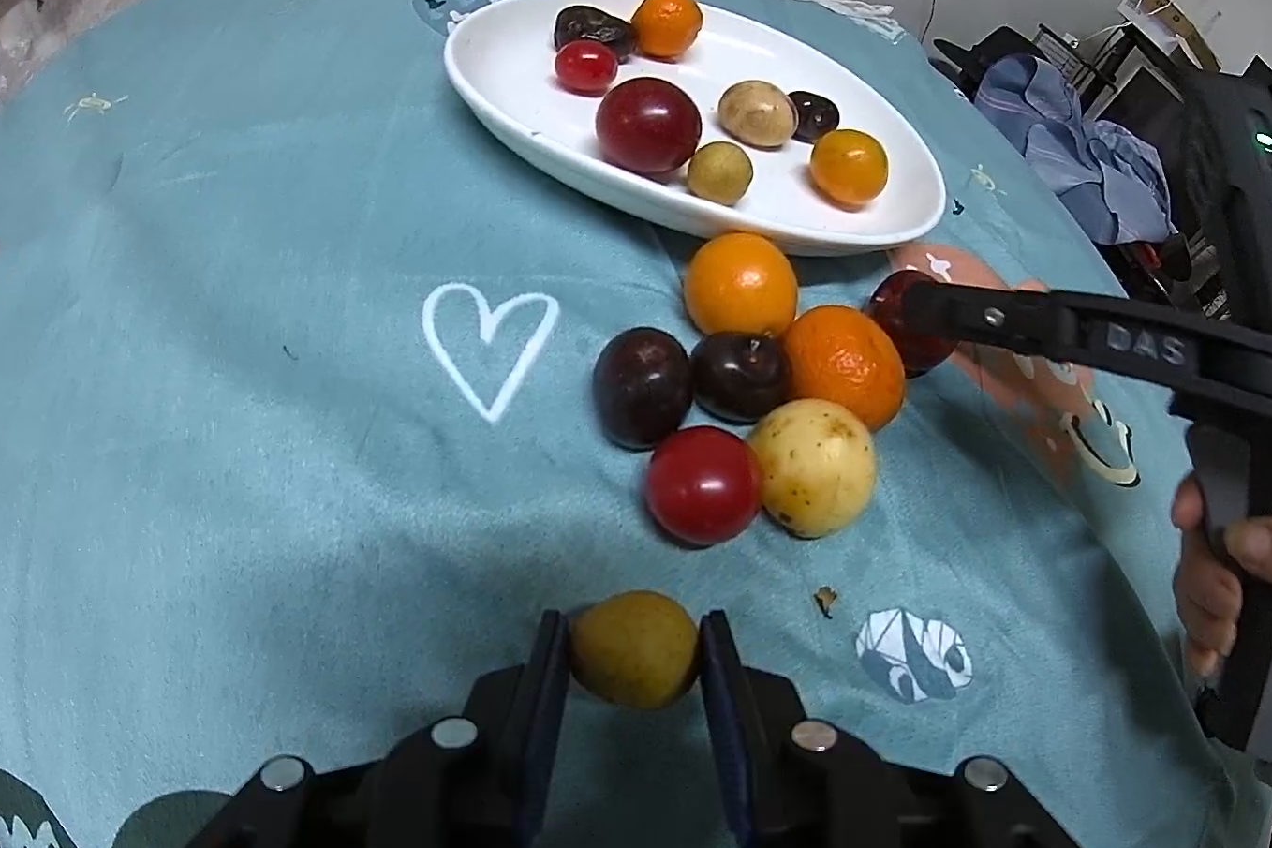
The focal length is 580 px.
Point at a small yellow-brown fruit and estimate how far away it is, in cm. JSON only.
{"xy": [634, 649], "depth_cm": 11.2}
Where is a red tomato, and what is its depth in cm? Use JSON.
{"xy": [702, 485], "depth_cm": 14.0}
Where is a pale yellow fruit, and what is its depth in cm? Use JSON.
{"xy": [815, 467], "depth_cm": 14.4}
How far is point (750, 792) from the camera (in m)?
0.072
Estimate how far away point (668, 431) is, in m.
0.154
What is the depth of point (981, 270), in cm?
25.7
